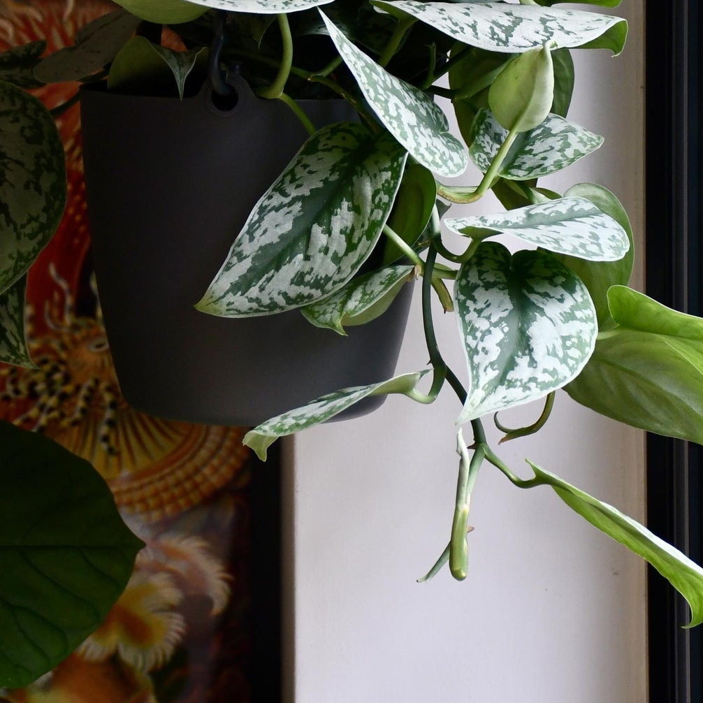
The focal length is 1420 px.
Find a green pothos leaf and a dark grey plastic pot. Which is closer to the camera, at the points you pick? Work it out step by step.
Green pothos leaf: at (513, 24), depth ≈ 59.8 cm
Dark grey plastic pot: at (186, 242), depth ≈ 66.8 cm
Depths: 59.8 < 66.8
Closer to the camera: green pothos leaf
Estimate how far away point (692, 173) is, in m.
0.940
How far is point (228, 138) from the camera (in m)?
0.655
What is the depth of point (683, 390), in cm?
66.8
